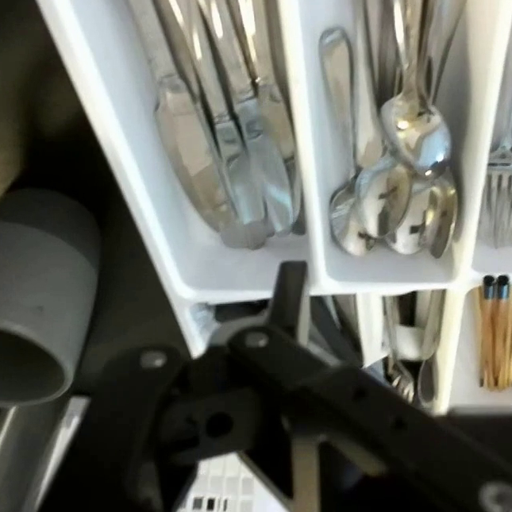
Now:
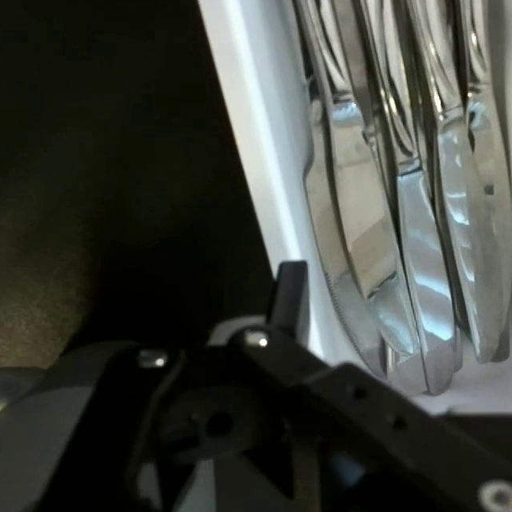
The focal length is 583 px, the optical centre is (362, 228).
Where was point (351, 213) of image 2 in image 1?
[185, 144]
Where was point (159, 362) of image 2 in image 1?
on the gripper
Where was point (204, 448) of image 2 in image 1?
on the gripper
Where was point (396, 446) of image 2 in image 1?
on the gripper
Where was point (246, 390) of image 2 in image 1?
on the gripper
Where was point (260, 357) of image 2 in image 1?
on the gripper
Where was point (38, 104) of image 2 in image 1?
out of view
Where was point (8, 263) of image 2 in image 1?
out of view
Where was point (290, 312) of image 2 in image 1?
on the gripper
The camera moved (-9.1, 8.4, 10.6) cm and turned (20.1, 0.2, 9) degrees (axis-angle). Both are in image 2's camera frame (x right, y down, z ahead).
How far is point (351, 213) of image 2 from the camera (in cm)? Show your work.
In image 1: (185, 144)
Lens distortion: small
With the camera's turn undone = (185, 144) rotated by (-20.1, -0.2, -9) degrees = (184, 380)
Parallax in x = 184 - 351 = -167 px
Pixels from centre = 184 - 362 = -178 px
Depth = (focal length · move right - pixels from centre · move ahead) / parallax = (583 · (-9.1) - (-178) · 10.6) / (-167) = (-5305.3 - (-1886.8)) / (-167) = -3418.5 / (-167) = 20.5 cm
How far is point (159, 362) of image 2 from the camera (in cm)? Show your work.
In image 1: it moves with the camera, so can't triangulate
Depth by eye ≈ 10.6 cm
